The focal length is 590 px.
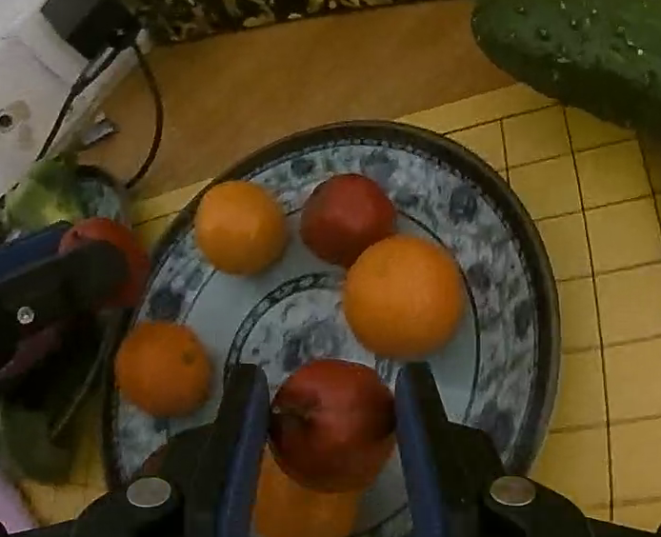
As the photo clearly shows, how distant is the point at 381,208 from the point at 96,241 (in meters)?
0.091

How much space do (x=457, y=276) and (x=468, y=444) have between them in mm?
78

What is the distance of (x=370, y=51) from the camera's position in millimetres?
267

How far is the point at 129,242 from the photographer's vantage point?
193 mm

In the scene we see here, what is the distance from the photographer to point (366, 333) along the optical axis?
0.166m

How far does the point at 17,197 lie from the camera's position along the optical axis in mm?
287

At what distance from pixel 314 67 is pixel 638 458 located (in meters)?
0.232

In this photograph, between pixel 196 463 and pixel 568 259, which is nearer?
pixel 196 463

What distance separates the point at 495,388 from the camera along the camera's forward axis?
0.157 meters

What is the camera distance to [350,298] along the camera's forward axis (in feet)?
0.549

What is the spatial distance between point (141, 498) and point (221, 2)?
0.310 meters

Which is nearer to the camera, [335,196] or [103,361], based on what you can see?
[335,196]

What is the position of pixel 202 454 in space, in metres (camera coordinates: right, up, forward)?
(-0.021, -0.030, 0.090)

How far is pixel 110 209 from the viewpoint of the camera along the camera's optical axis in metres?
0.295

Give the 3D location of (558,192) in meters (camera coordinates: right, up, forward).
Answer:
(0.075, 0.024, 0.181)

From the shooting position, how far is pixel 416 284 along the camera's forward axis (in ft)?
0.513

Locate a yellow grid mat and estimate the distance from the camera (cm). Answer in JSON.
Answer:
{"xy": [620, 353], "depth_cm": 15.0}

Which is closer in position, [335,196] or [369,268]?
[369,268]
